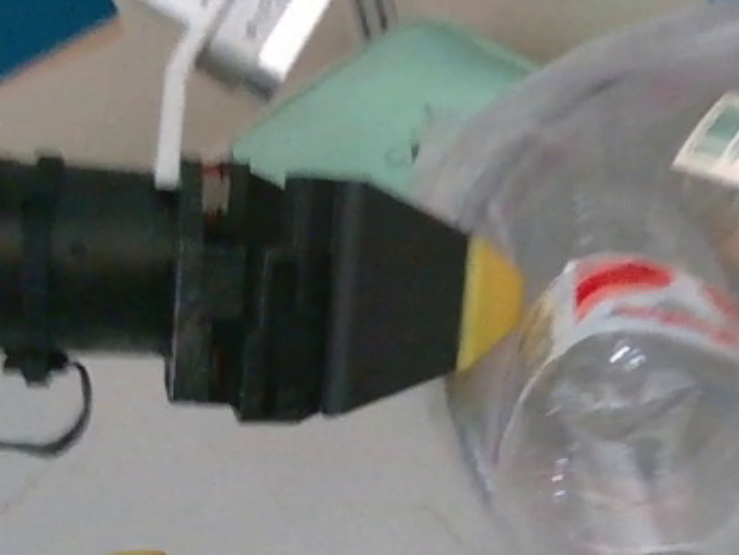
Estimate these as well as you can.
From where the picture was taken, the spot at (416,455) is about 54 cm away.
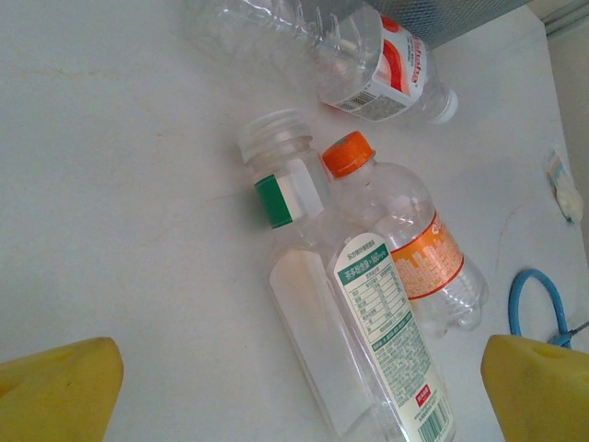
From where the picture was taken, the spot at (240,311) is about 20 cm away.
